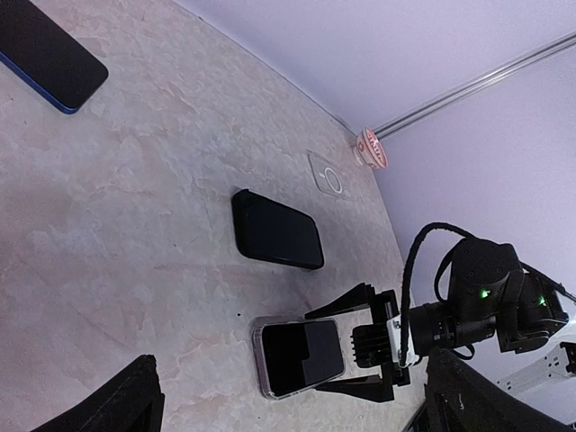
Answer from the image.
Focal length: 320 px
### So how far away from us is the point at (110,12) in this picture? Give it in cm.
About 27.3 cm.

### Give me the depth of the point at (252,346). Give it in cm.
About 27.7 cm.

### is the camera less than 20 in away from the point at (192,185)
Yes.

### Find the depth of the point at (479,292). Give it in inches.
About 9.5 in.

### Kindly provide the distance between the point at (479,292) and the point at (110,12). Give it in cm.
About 48.2 cm.

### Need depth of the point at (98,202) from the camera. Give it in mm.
About 207 mm.

